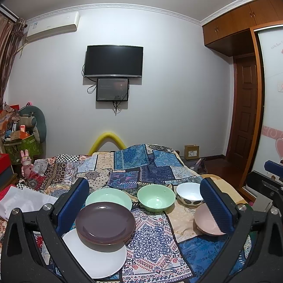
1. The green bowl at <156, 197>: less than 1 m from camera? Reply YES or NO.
YES
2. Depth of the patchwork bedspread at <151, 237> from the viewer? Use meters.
0.335 m
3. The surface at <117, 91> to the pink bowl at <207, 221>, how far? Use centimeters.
157.0 cm
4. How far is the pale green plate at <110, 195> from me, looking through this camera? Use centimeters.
54.2 cm
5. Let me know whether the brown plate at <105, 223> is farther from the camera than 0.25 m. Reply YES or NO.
YES
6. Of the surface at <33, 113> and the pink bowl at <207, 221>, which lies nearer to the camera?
the pink bowl at <207, 221>
